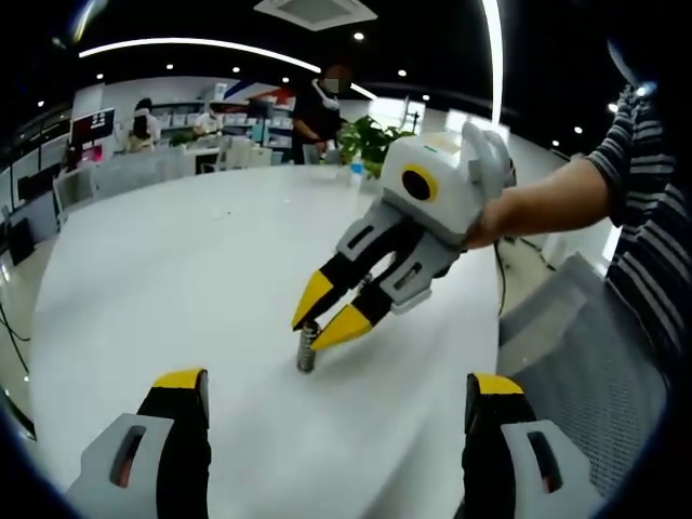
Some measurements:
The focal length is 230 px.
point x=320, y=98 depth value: 47.2in
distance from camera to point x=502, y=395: 2.7in
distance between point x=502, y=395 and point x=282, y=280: 11.1in
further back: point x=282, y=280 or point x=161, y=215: point x=161, y=215
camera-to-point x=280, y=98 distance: 160.1in
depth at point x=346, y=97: 181.9in
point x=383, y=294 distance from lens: 6.3in
